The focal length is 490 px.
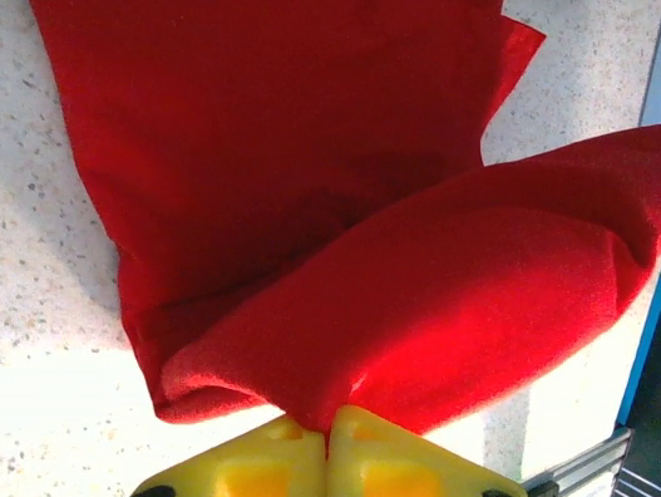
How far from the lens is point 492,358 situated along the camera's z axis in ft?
0.434

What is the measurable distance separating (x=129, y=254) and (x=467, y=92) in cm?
21.1

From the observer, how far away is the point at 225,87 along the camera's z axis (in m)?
0.207

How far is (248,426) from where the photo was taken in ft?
0.901

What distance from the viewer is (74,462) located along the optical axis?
0.218 metres

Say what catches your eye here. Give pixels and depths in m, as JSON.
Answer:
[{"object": "red t-shirt", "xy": [295, 144], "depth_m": 0.234}]

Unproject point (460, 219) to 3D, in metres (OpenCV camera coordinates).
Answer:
(0.038, -0.009, 0.145)

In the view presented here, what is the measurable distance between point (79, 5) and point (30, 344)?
13.2cm

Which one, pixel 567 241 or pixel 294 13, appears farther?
pixel 294 13

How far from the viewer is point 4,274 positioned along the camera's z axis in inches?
7.25

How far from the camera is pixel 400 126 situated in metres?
0.269

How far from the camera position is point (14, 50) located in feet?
0.557

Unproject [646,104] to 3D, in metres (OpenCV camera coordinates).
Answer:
(0.301, -0.137, 0.469)

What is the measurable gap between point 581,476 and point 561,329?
618mm

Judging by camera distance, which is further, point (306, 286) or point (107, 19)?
point (107, 19)

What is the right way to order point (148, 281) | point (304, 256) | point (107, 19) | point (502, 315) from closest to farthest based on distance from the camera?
point (502, 315) → point (107, 19) → point (148, 281) → point (304, 256)

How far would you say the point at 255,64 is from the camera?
212 mm
